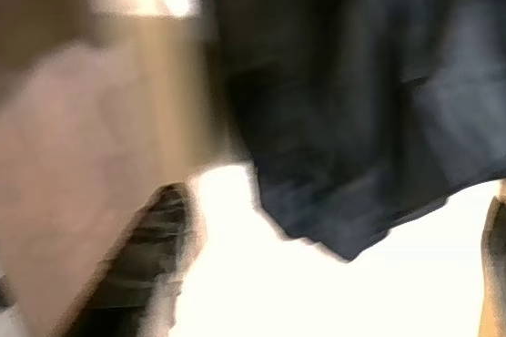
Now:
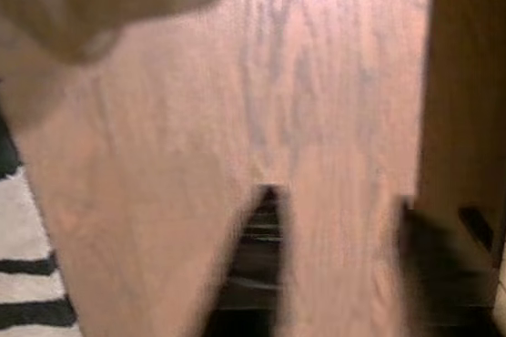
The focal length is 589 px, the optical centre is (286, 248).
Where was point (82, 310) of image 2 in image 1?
[17, 295]
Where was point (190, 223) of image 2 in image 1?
[110, 212]
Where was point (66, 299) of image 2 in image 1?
out of view
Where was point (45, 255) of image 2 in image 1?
out of view
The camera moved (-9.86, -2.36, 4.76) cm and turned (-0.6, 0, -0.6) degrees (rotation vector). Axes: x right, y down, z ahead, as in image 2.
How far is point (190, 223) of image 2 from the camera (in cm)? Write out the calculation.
Match in image 1: (110, 212)
Lens distortion: small
Without the rotation = (110, 212) rotated by (0.6, 0, 0.6) degrees = (110, 204)
Shift in x = 110 - 190 = -80 px
Pixels from centre = 110 - 286 = -176 px
Depth = (focal length × move right - pixels from centre × move ahead) / shift = (589 × (-9.86) - (-176) × 4.76) / (-80) = (-5807.54 - (-837.76)) / (-80) = -4969.78 / (-80) = 62.1 cm
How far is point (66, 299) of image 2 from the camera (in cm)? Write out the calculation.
Match in image 1: out of view, so can't triangulate
Depth ≈ 65.0 cm
